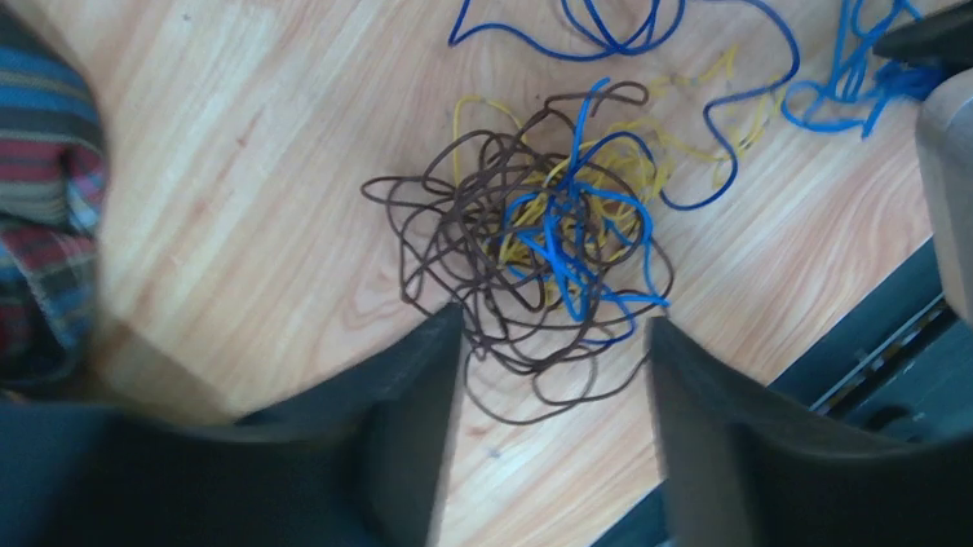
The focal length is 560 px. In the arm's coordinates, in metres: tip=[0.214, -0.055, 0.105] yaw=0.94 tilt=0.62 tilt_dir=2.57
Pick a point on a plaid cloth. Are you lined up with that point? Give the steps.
Plaid cloth: at (51, 132)
Where the gripper would land if lowered straight down: (565, 258)
Gap right in the image ≈ -0.197 m
Gap up in the image ≈ 0.043 m
Image right, in the arm's axes = (cos(yaw), sin(yaw)) = (cos(0.94), sin(0.94)) = (0.590, 0.808)
Image up, in the arm's axes = (-sin(yaw), cos(yaw)) = (-0.808, 0.590)
Move = gap right × image right + gap up × image up = -0.197 × (0.590, 0.808) + 0.043 × (-0.808, 0.590) = (-0.151, -0.134) m
Goal = tip + move = (0.214, -0.055) + (-0.151, -0.134) = (0.063, -0.189) m
Length of the move = √((-0.151)² + (-0.134)²) = 0.202 m
Lined up (within 0.02 m)? 0.202 ≥ 0.02, so no
